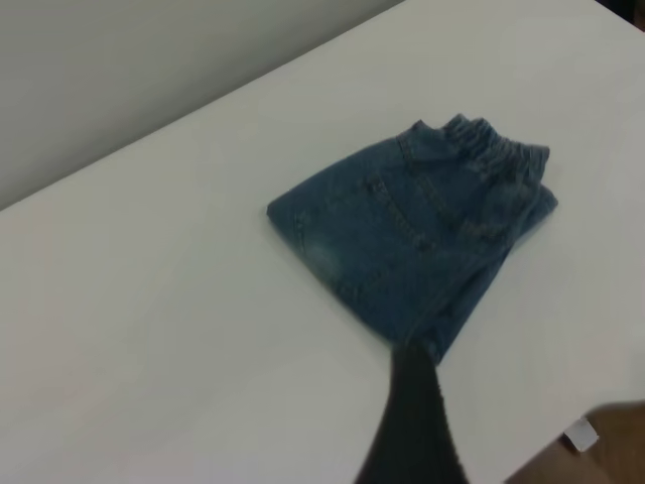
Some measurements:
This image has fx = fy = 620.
<question>Which is farther out, the spot at pixel x=154, y=104 or the spot at pixel x=23, y=18?</question>
<answer>The spot at pixel x=154, y=104, by depth.</answer>
<question>Between the spot at pixel x=627, y=343 and the spot at pixel x=523, y=57, which is nearer the lens?</question>
<answer>The spot at pixel x=627, y=343 is closest.</answer>
<question>Please tell me the depth of the spot at pixel x=349, y=346 as seen from the camera. Measure in m.</question>
<answer>The depth is 0.591 metres.</answer>
